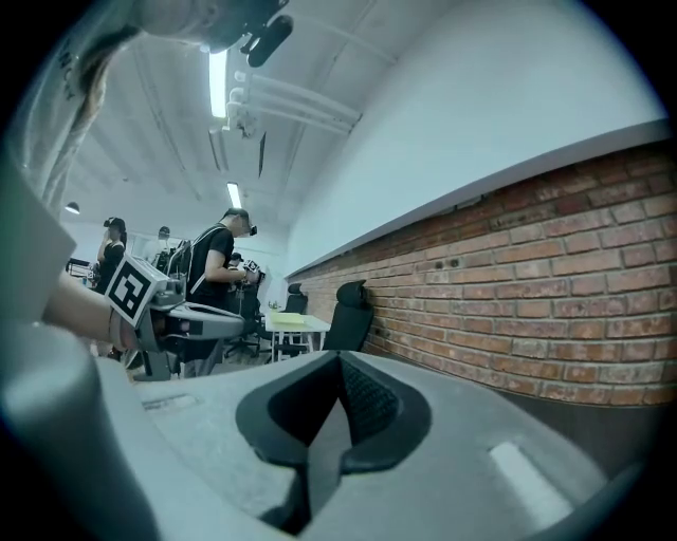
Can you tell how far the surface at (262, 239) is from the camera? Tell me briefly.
Somewhere near 14.1 feet.

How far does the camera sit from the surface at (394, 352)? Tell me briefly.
It's 2.6 feet away.

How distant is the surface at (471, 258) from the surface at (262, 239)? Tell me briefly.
Approximately 15.6 feet.

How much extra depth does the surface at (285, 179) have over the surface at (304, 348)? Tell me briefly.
That's about 5.3 feet.

